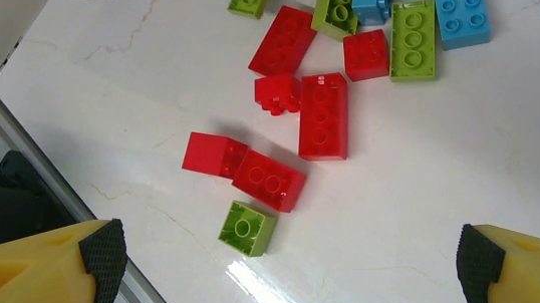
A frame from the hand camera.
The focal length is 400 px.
Measuring how far the red lego at (324, 92) is from the light blue lego at (461, 7), with the tape's end hooked on the red lego at (324, 92), which way does the tape run across the photo: right or left?
right
If every pixel's y is replaced by the image height minus y, which side of the light blue lego at (461, 7) does the red lego at (324, 92) land on, left or right?
left
